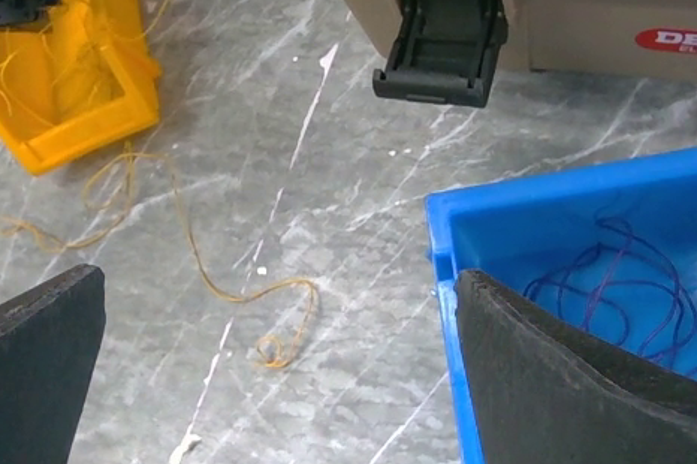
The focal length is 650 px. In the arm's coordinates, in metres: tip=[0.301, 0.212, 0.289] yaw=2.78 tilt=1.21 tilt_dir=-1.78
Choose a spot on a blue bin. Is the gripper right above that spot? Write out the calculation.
Blue bin: at (613, 180)
Going straight down, the gripper lands at: (458, 360)
Error right in the picture ≈ 0.089 m
Error up in the picture ≈ 0.068 m
Picture right, in the arm's axes = (cos(yaw), sin(yaw)) = (cos(2.78), sin(2.78)) = (-0.935, 0.354)
Picture up, in the arm's axes = (-sin(yaw), cos(yaw)) = (-0.354, -0.935)
Move = error right × picture right + error up × picture up = 0.089 × (-0.935, 0.354) + 0.068 × (-0.354, -0.935) = (-0.107, -0.032) m
Goal = tip + move = (0.301, 0.212) + (-0.107, -0.032) = (0.194, 0.180) m
Length of the move = √((-0.107)² + (-0.032)²) = 0.112 m
Lined up (within 0.02 m)? 0.112 ≥ 0.02, so no
